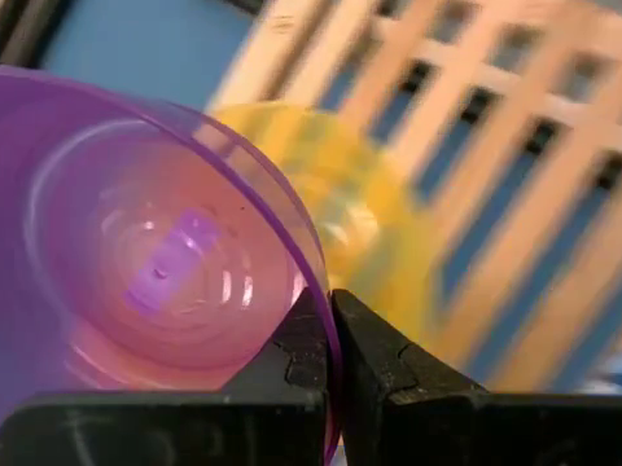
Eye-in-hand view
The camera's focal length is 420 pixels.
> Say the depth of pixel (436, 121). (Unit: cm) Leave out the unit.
16.8
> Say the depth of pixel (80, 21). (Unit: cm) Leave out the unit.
41.5
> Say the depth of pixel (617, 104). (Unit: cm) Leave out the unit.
15.6
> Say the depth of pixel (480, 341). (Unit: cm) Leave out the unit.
16.6
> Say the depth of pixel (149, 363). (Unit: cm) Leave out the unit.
14.0
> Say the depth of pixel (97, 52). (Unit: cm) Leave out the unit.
41.1
